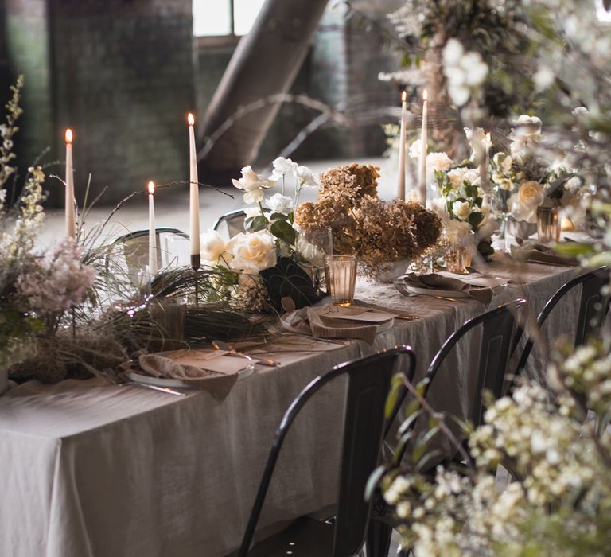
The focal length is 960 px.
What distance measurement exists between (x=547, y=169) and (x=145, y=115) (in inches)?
267

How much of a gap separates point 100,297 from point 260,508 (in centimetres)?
75

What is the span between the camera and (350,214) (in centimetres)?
295

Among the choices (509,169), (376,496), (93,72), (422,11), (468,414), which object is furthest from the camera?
(93,72)

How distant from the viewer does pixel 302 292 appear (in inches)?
105

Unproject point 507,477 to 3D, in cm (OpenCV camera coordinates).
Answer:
(71, 70, 338)

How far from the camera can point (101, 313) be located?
219 cm

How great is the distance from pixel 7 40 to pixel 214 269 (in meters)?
6.69

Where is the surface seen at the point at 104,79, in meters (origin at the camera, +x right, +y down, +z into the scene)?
(-1.97, -1.95, 9.41)

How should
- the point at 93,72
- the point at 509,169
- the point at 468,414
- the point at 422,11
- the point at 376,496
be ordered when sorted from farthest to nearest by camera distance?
the point at 93,72 → the point at 422,11 → the point at 509,169 → the point at 468,414 → the point at 376,496

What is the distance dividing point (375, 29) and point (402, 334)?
5.00 feet

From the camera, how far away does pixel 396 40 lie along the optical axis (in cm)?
353

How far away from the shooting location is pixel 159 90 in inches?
396

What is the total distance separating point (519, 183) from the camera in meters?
3.73

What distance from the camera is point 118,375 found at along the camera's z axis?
2.05 meters

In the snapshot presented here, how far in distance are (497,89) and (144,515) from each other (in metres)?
5.33

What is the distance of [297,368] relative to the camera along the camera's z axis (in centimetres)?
218

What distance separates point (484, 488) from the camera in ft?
3.05

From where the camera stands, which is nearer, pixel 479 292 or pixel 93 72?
pixel 479 292

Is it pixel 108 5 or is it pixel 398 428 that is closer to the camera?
pixel 398 428

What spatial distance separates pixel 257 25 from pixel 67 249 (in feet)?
29.9

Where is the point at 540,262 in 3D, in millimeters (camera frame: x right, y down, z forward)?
(853, -56, 3490)
